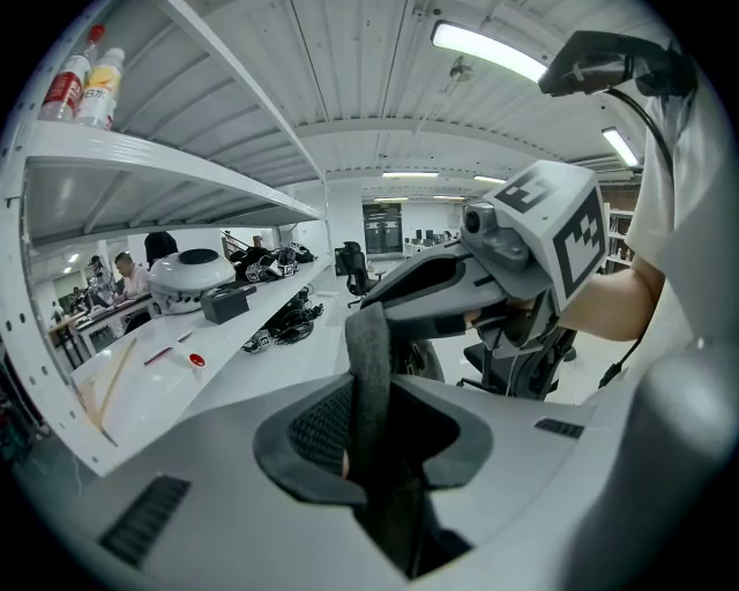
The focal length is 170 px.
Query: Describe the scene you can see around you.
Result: You are in a bright white room with long ceiling lights, beside a white metal shelving unit holding bottles and various devices. Another hand-held gripper with black-and-white square markers is in front of you, and a dark grey strip of material runs down between your jaws. People sit at desks in the background on the left, and there are black office chairs further back.
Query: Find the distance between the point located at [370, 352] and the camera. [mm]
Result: 105 millimeters
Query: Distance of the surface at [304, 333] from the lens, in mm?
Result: 1094 millimeters
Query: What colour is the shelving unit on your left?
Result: White
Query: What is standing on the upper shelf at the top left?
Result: Two plastic bottles
